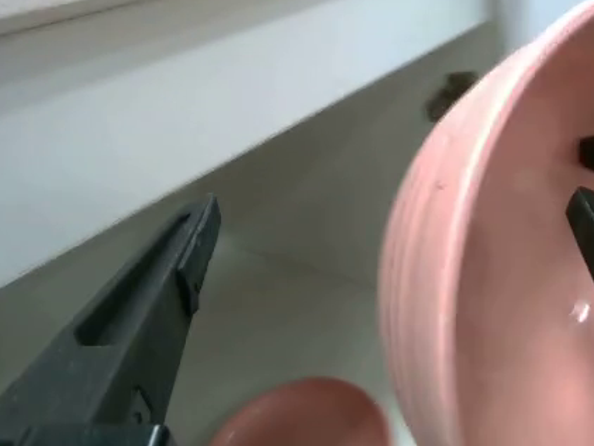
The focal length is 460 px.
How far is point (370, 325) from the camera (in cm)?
50.2
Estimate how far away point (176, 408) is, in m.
0.461
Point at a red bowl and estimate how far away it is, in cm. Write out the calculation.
Location: (304, 419)
Opposite edges: (228, 419), (386, 419)
Span in the image = 386 - 228 = 158 px
Physical span ~ 13.0 cm
Distance = focal length * physical span / span in the image = 460 * 13.0 / 158 = 37.8 cm
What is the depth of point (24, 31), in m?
0.111
